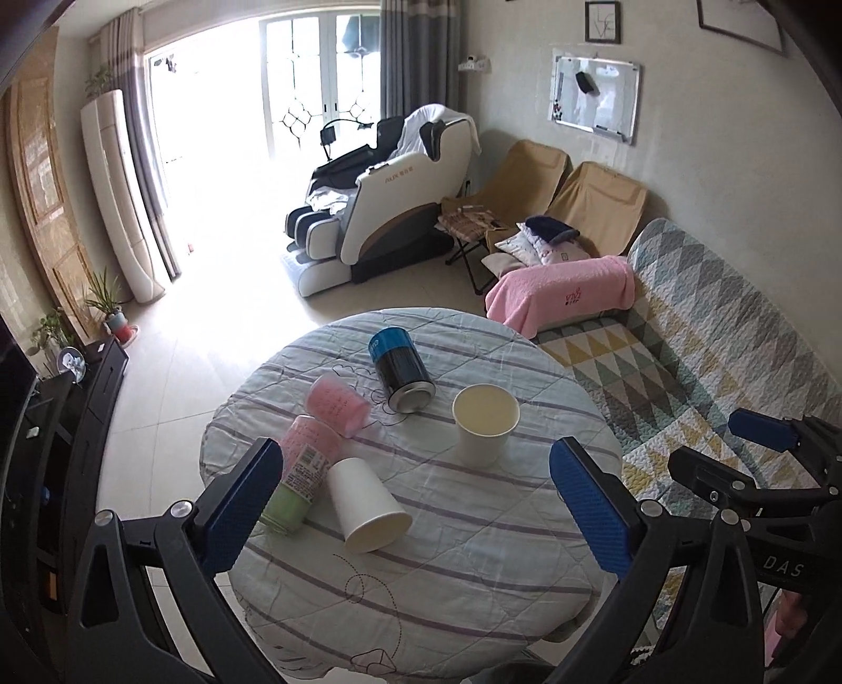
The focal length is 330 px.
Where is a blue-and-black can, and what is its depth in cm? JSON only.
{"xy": [402, 371], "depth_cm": 41.9}
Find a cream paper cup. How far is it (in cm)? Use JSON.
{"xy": [484, 426], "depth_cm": 33.1}
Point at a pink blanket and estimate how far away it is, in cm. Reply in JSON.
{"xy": [563, 294], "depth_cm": 99.5}
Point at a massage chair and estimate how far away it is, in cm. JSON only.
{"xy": [389, 210], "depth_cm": 174.6}
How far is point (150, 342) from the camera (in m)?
1.602
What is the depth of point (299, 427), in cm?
34.7
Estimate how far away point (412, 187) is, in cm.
174.3
